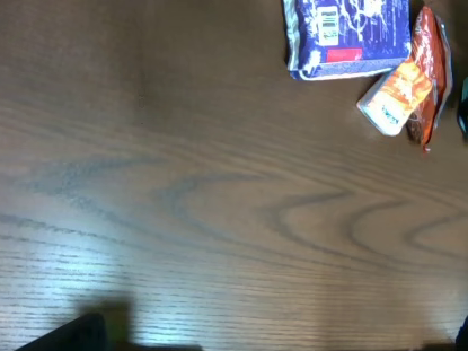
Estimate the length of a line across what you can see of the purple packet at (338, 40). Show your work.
Physical span: about 12.5 cm
Edges: (289, 40), (411, 40)
Span in the image = 411 - 289 = 122 px
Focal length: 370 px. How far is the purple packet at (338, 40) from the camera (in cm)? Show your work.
Depth = focal length * physical span / span in the image = 370 * 12.5 / 122 = 37.9 cm
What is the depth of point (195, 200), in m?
0.364
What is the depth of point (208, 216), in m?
0.370
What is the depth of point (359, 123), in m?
0.430
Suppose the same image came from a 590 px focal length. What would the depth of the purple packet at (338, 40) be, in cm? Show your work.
Depth = focal length * physical span / span in the image = 590 * 12.5 / 122 = 60.5 cm
